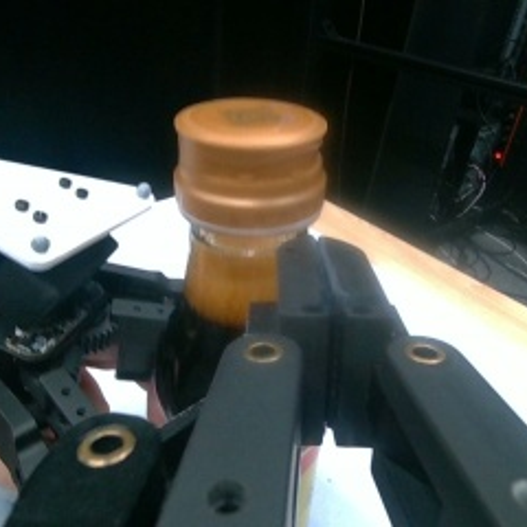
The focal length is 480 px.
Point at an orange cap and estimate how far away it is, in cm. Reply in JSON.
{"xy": [251, 181], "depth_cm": 11.6}
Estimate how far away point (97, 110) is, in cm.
103.8
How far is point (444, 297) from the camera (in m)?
0.495
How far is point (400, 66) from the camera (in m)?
1.200
